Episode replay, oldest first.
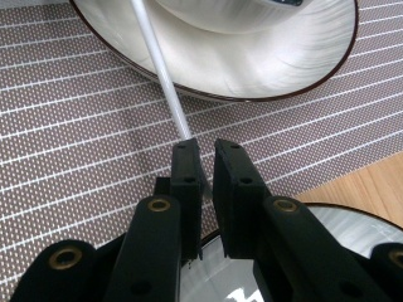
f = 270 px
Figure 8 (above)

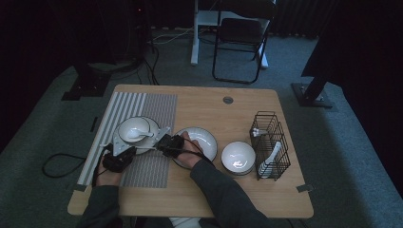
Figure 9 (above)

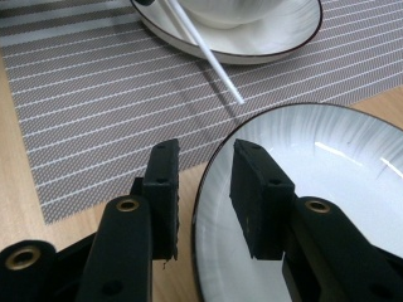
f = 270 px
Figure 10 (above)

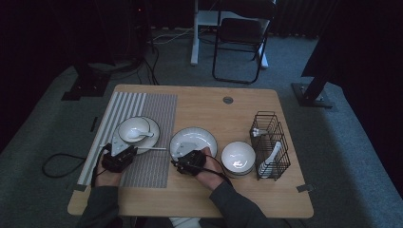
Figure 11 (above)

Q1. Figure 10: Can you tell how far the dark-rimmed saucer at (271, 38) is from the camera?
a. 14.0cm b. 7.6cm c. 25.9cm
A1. c

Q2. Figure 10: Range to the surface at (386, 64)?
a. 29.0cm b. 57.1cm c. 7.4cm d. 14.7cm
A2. a

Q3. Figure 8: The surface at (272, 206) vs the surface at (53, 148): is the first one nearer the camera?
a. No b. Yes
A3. b

